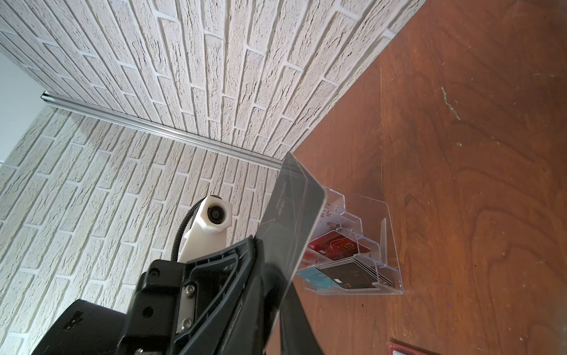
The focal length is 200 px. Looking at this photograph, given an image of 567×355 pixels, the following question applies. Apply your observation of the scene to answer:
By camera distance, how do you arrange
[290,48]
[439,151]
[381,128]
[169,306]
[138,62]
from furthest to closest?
[138,62] → [290,48] → [381,128] → [439,151] → [169,306]

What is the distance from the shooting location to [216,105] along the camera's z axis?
0.638 meters

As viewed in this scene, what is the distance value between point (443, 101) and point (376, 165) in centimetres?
11.1

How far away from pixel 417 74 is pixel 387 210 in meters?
0.182

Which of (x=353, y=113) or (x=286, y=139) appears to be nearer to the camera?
(x=353, y=113)

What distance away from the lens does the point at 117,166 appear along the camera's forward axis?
74.7 cm

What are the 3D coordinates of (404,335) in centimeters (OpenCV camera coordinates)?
(13.9, 15.9, 20.8)

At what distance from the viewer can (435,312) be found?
18.6 cm

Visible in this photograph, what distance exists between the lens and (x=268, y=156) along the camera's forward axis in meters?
0.890

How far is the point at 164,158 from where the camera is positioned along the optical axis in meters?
0.799

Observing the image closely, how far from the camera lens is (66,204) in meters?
0.671

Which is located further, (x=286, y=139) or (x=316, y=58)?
(x=286, y=139)

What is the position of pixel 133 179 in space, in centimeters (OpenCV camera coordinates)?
(-51.6, 2.2, 74.8)

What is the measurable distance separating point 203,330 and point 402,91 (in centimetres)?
35.5

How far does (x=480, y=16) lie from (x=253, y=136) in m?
0.625

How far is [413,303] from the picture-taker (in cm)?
20.8

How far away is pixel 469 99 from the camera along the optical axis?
0.201 meters

